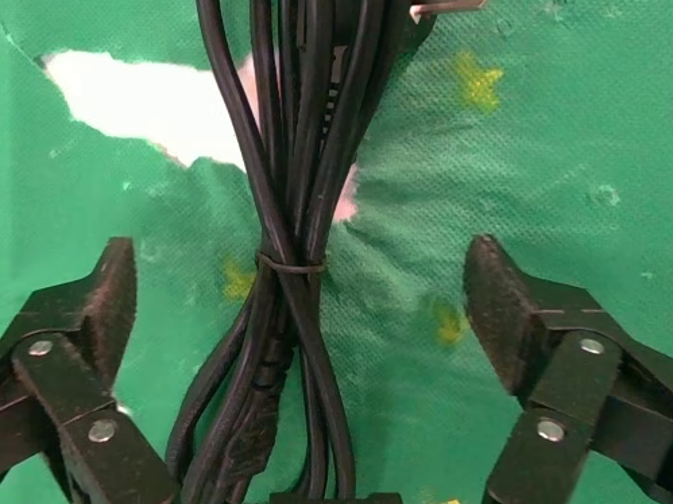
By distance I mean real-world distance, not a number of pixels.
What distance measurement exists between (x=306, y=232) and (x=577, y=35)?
0.286ft

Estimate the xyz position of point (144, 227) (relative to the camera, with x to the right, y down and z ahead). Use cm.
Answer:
(-6.2, -0.8, 18.2)

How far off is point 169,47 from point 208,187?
44mm

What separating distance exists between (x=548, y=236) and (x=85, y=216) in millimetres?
141

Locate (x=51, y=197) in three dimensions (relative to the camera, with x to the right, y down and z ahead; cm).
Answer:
(-9.5, -1.8, 18.5)

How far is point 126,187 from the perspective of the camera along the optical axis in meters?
0.18

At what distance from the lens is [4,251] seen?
19.2cm

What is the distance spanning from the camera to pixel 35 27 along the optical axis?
0.576 ft

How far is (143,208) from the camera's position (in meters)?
0.18

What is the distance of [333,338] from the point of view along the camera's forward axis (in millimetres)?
181

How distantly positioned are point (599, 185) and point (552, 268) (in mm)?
25

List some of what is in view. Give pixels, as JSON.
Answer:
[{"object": "cord", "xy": [293, 170]}]

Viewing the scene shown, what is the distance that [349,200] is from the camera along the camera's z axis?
17.3 centimetres

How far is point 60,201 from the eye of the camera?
18.5cm

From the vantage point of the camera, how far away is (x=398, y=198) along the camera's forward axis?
0.562ft
